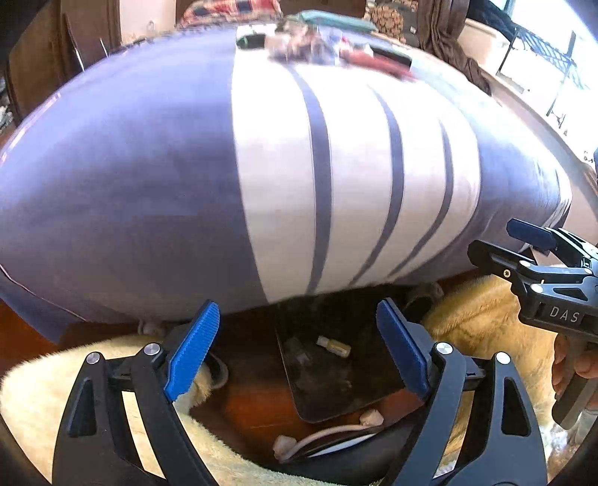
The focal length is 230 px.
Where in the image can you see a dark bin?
[299, 396]

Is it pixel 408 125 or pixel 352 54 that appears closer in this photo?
pixel 408 125

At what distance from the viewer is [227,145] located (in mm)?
115

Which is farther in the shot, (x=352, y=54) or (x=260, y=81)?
(x=352, y=54)

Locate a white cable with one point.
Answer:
[325, 434]

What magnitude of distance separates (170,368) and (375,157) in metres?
0.15

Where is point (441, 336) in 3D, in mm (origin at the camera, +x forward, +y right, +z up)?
(368, 282, -189)

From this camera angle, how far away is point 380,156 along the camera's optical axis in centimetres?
13.4

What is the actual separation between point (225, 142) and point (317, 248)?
0.10 m

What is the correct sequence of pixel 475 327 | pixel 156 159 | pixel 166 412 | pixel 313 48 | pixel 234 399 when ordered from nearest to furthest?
pixel 166 412 → pixel 156 159 → pixel 313 48 → pixel 475 327 → pixel 234 399

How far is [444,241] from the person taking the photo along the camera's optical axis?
0.21 metres

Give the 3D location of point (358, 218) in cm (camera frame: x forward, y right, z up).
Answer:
(15.4, 4.0, 1.6)

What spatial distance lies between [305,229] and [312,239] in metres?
0.01

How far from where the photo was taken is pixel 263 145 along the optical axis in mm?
119

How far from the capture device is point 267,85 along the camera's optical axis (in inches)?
5.14

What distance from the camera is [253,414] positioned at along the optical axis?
39.7 cm

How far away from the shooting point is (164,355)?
0.216 feet

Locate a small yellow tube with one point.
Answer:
[335, 346]

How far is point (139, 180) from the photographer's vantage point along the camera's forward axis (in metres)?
0.11

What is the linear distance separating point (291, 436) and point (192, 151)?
21.33 inches
